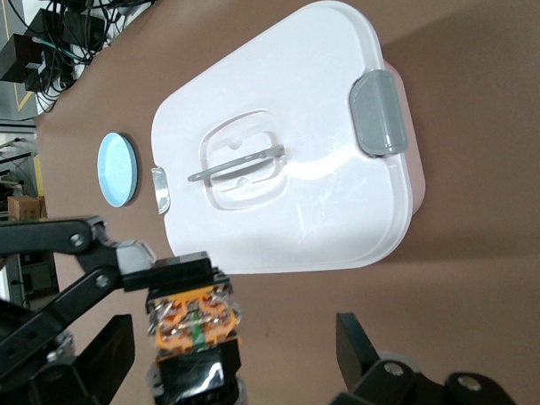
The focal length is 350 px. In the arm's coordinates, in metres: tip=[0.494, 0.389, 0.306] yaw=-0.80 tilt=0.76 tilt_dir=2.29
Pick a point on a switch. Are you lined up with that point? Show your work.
Switch: pixel (194, 320)
Where the gripper would land, going straight down: (234, 319)
Error right in the picture ≈ 0.008 m (measured in the arm's xy plane; from this camera angle, the point appears left of the landing spot)
Error up in the picture ≈ 0.012 m
Picture right, in the arm's axes = (cos(yaw), sin(yaw)) = (cos(-0.80), sin(-0.80)) = (0.697, -0.717)
Picture up, in the arm's axes = (-sin(yaw), cos(yaw)) = (0.717, 0.697)
Move = error right × picture right + error up × picture up = 0.008 × (0.697, -0.717) + 0.012 × (0.717, 0.697) = (0.014, 0.003) m
Target = tip + move = (0.494, 0.389) + (0.014, 0.003) = (0.508, 0.392) m
Distance to move = √(0.014² + 0.003²) = 0.014 m
Lined up (within 0.02 m)? 0.014 < 0.02, so yes
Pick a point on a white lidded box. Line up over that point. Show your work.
White lidded box: pixel (273, 113)
Where the gripper would land, going straight down: (234, 319)
Error right in the picture ≈ -0.103 m (measured in the arm's xy plane; from this camera angle, the point appears right of the landing spot)
Error up in the picture ≈ 0.124 m
Picture right, in the arm's axes = (cos(yaw), sin(yaw)) = (cos(-0.80), sin(-0.80)) = (0.697, -0.717)
Picture up, in the arm's axes = (-sin(yaw), cos(yaw)) = (0.717, 0.697)
Move = error right × picture right + error up × picture up = -0.103 × (0.697, -0.717) + 0.124 × (0.717, 0.697) = (0.017, 0.160) m
Target = tip + move = (0.494, 0.389) + (0.017, 0.160) = (0.511, 0.549) m
Distance to move = √(0.017² + 0.160²) = 0.161 m
Lined up before moving (within 0.02 m)? 0.161 ≥ 0.02, so no
